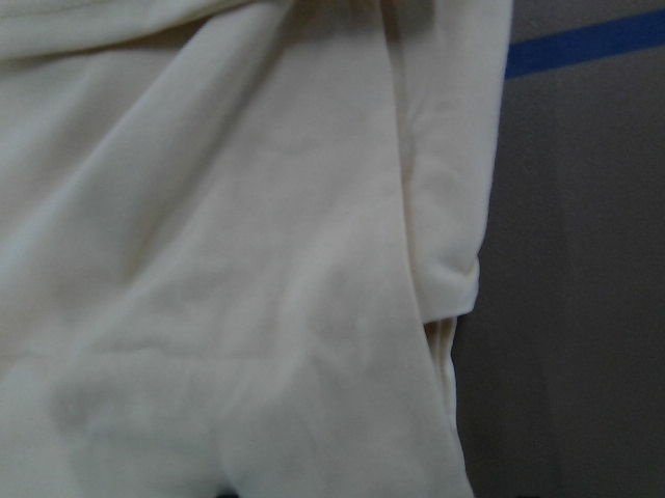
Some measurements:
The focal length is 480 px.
1. What's the range from the camera to the point at (x=344, y=341) (centimeters)? No need to be exact.
roughly 15 centimetres
2. Can you tell how far the point at (x=631, y=236) is from the camera (centimeters)? No need to be exact.
roughly 14 centimetres
3. is the point at (x=16, y=146) more distant from the lens than the point at (x=618, y=118)
(Y/N)
Y
4. 30 centimetres — is the point at (x=366, y=25) closer than that to the camera? (Y/N)
Y
5. What distance is the point at (x=171, y=20) from the camera at (centimeters)? No need to be exact.
roughly 16 centimetres
6. Distance of the point at (x=151, y=380) from the lens (centimeters)? No need to be exact.
roughly 16 centimetres
7. How much is the distance from the point at (x=344, y=341) to the point at (x=618, y=118) (centimeters)? No need to be exact.
roughly 11 centimetres
